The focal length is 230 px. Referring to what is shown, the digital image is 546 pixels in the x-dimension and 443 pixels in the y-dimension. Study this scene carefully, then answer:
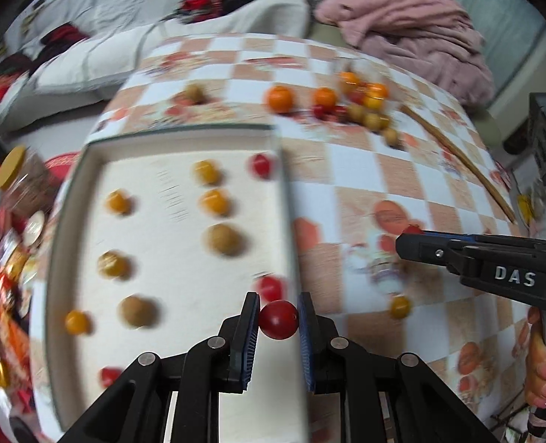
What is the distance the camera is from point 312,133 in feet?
0.870

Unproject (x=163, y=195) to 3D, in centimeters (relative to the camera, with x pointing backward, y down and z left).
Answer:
(-19.9, -2.5, 10.3)

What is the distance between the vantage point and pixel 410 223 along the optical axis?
227 millimetres

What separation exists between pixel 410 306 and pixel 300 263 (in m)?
0.110

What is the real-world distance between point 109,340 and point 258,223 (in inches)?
6.64

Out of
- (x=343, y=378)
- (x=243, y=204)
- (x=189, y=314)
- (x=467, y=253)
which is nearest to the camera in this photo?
(x=343, y=378)

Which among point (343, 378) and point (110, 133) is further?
point (110, 133)

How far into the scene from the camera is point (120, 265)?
0.497 feet

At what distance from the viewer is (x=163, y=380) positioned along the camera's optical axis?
0.188 feet

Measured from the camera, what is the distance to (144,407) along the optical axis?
0.127ft

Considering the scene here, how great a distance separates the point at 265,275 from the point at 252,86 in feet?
0.893

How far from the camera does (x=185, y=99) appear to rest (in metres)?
0.271

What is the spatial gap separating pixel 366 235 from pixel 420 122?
0.280 metres

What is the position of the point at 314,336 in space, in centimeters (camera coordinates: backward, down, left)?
(-7.8, 4.3, -1.6)

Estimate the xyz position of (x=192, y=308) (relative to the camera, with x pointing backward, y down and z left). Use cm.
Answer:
(-16.1, 6.6, 6.2)

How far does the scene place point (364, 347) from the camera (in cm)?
16.7

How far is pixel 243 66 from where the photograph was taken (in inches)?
12.82

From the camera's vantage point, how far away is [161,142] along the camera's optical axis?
20.9cm

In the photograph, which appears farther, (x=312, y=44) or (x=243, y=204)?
(x=312, y=44)

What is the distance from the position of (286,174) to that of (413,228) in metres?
0.133

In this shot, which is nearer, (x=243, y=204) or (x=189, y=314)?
(x=189, y=314)

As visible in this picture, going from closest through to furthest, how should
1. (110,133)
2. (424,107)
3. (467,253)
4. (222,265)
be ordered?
1. (467,253)
2. (222,265)
3. (110,133)
4. (424,107)

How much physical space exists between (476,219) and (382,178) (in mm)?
191
